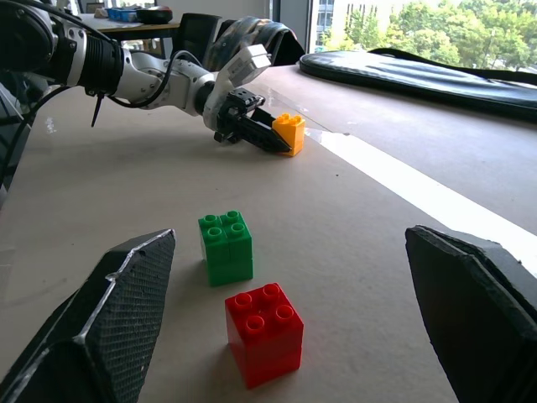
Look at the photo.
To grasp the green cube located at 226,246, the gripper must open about 32mm.
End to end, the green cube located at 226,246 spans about 47mm.
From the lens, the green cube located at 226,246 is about 215mm away.
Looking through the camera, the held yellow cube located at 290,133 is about 387mm away.
